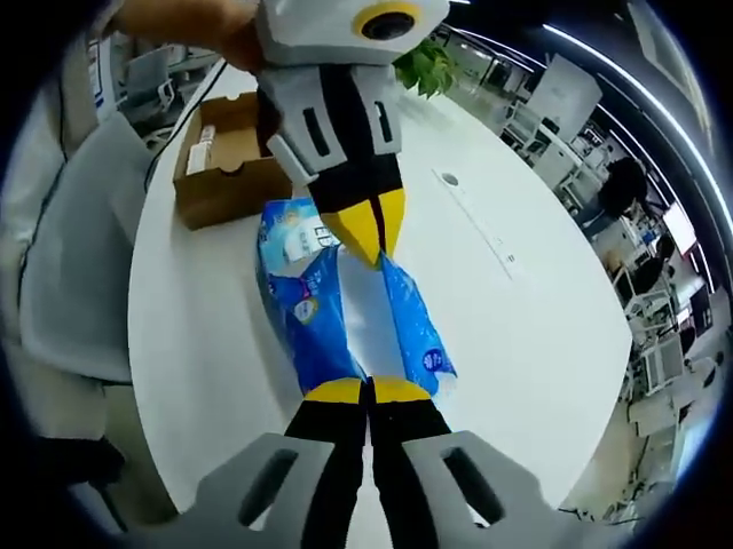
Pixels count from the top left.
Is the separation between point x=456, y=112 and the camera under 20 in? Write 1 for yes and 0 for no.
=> 0
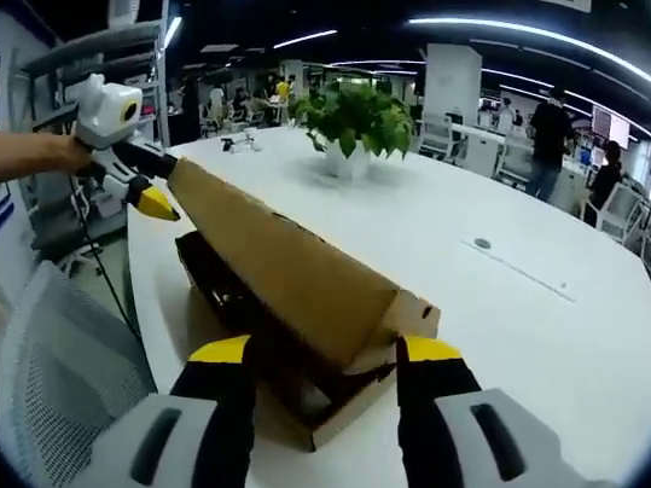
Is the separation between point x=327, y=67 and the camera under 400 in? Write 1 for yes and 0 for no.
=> 1
